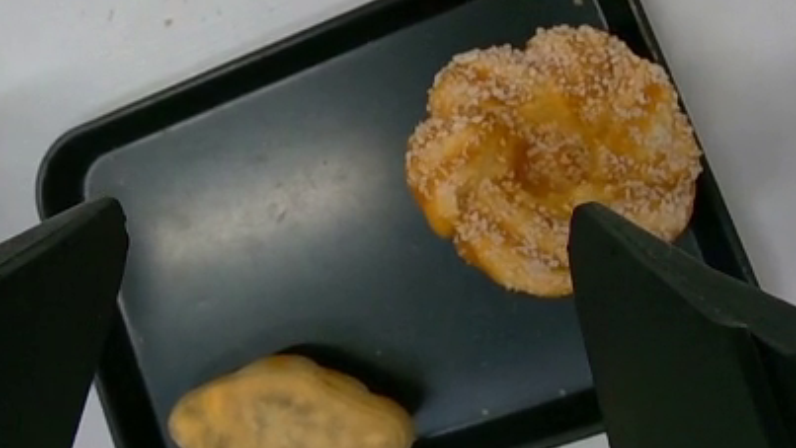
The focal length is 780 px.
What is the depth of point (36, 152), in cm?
46.1
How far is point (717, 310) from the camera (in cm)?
8.9
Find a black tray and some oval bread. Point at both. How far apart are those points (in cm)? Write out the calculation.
Black tray: at (283, 237), depth ≈ 42.7 cm
Oval bread: at (283, 419), depth ≈ 38.6 cm
Difference across the image ≈ 8.5 cm
Depth difference = 42.7 - 38.6 = 4.1 cm
Distance = √(difference across the image² + depth difference²) = √(8.5² + 4.1²) = 9.4 cm
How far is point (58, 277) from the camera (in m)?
0.12
